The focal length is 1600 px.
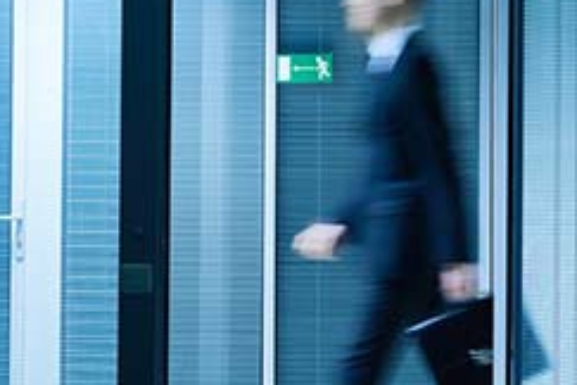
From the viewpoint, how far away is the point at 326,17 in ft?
18.3

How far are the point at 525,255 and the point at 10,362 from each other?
141 cm

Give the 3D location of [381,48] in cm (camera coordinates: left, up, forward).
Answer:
(-28, 44, 493)

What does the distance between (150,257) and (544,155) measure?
1079 millimetres

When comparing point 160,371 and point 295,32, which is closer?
point 160,371

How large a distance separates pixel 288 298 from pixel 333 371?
30 cm

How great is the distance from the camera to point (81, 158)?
4.33 m

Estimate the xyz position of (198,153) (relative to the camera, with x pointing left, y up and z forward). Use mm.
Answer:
(316, 137, 5576)

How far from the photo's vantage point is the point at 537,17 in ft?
13.8

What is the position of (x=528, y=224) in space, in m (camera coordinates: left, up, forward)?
(-0.63, -0.08, 4.21)

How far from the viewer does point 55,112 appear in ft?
14.2

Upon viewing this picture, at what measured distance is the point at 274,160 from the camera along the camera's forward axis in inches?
220

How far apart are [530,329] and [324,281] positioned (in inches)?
60.5

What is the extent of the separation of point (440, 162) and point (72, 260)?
44.1 inches

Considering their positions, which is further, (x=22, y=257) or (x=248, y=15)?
(x=248, y=15)

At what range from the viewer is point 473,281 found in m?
4.71

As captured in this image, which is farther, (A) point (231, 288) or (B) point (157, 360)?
(A) point (231, 288)

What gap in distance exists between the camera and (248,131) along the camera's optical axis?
18.3ft

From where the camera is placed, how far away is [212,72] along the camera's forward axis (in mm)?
5559

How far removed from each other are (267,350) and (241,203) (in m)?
0.53

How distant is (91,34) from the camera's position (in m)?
4.33
